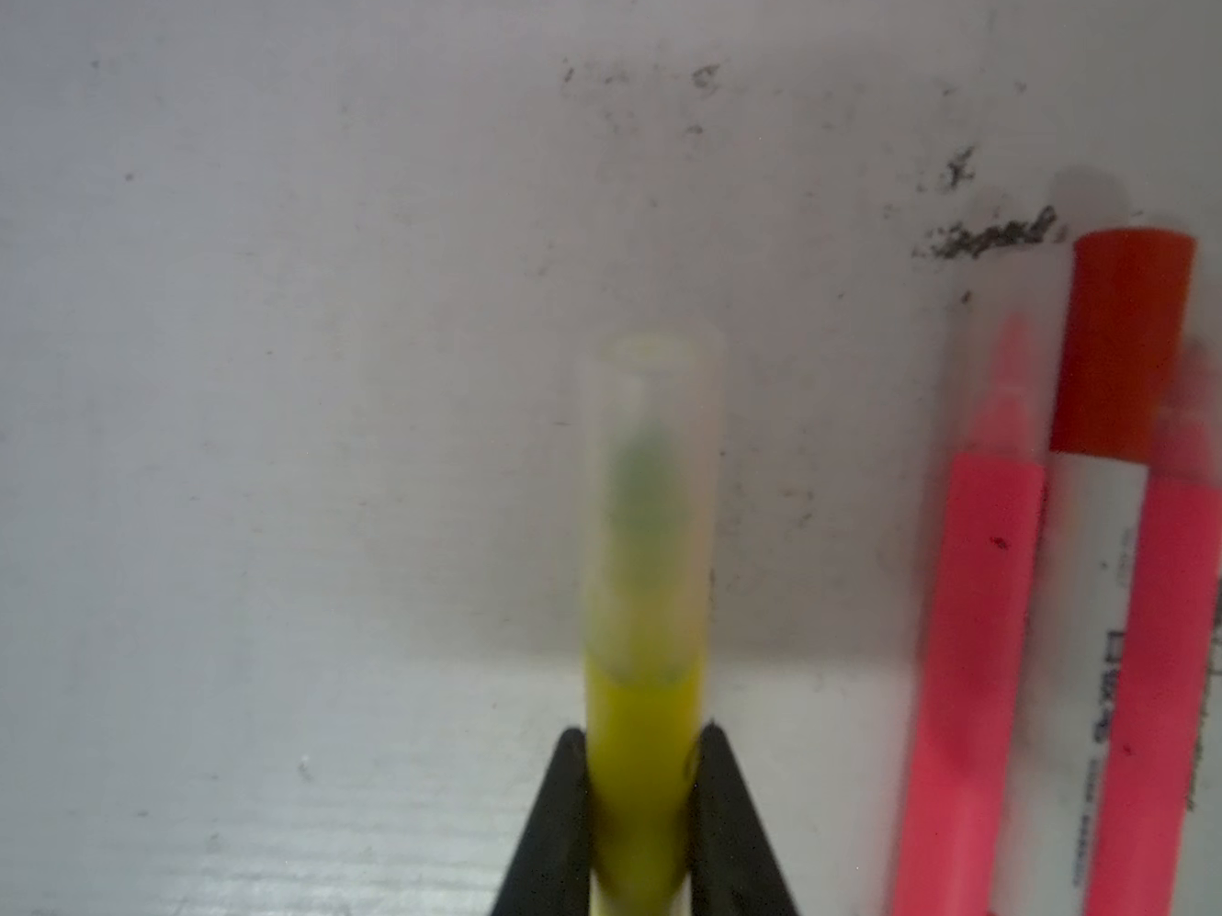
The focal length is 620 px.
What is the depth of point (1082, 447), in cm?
10.9
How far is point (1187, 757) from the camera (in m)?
0.110
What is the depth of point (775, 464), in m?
0.120
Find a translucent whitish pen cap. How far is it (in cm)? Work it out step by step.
Location: (1009, 349)
Edge pixels: (996, 453), (1023, 251)
Size in the image = √((1023 - 996)² + (453 - 251)²) = 204 px
Actual size ≈ 3.8 cm
Distance = focal length × actual size / size in the image = 620 × 3.8 / 204 = 11.5 cm
